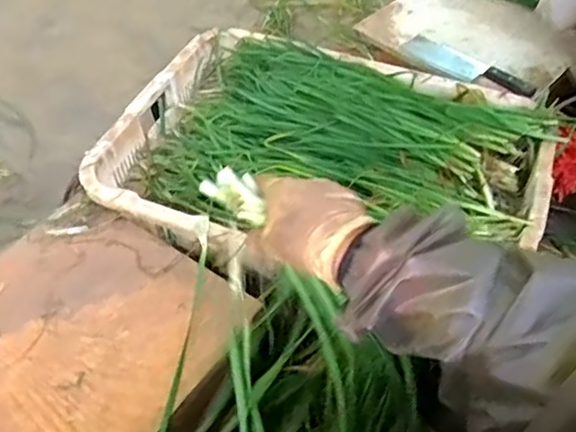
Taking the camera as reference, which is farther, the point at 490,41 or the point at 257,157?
the point at 490,41

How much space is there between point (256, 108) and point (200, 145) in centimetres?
13.1

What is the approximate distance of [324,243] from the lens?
16.71 inches

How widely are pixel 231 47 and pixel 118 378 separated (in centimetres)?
65.9

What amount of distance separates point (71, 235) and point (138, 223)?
0.323 feet

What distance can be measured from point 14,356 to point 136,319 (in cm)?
15.7

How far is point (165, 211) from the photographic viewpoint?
823mm

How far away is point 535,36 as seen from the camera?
1092 mm

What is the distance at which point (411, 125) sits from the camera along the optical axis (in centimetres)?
93.3

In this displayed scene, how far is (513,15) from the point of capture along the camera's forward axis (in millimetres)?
1137

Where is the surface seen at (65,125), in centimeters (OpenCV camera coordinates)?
(-57.4, -23.3, 147.2)

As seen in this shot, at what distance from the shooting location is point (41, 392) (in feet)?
2.304

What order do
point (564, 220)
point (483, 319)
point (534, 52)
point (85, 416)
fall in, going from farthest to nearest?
point (564, 220) > point (534, 52) > point (85, 416) > point (483, 319)

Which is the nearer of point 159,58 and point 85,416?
point 85,416

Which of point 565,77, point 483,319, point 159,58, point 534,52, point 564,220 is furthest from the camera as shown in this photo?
point 159,58

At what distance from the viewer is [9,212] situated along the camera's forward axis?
131.3 centimetres

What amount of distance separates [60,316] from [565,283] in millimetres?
638

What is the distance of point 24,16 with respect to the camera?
6.144 ft

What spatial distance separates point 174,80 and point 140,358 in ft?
1.711

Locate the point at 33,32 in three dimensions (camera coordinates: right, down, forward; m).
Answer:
(-0.838, -0.604, 1.882)

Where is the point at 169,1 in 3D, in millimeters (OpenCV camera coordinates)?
(-382, -695, 1849)

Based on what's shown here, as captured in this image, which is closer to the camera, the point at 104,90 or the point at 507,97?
the point at 507,97

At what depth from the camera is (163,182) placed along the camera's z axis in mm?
976
